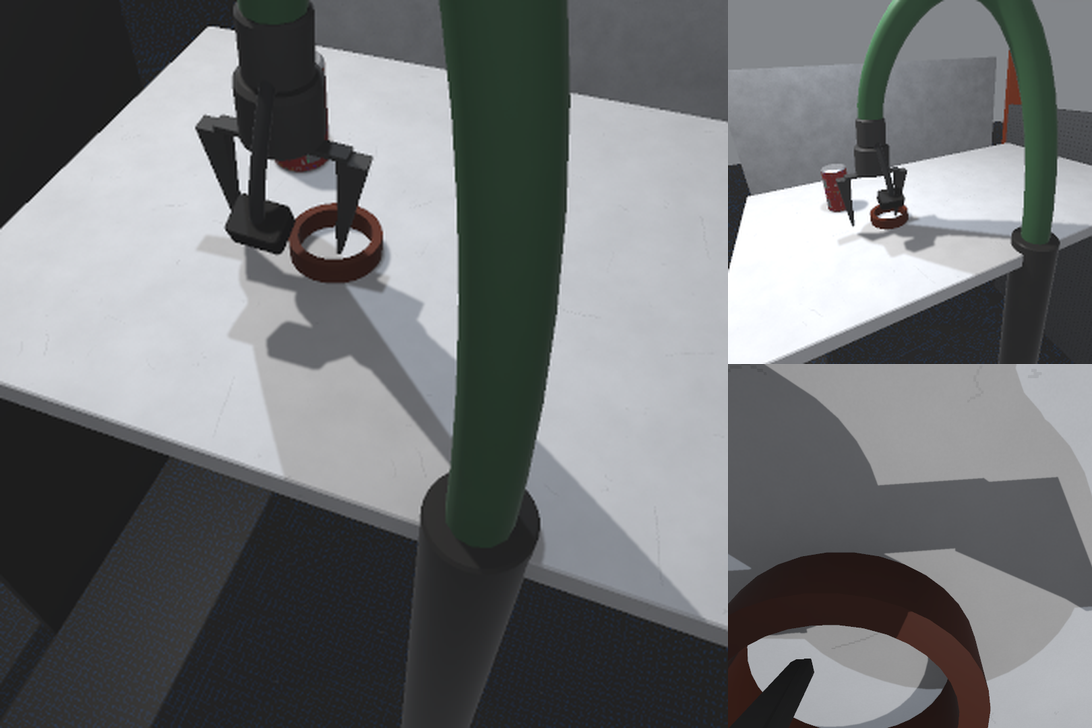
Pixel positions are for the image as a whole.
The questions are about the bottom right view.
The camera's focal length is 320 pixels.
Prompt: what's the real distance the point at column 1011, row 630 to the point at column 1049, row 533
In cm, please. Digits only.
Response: 4.0

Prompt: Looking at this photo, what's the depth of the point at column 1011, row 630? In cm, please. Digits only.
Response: 11.7

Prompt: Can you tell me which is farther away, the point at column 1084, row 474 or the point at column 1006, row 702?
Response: point at column 1006, row 702

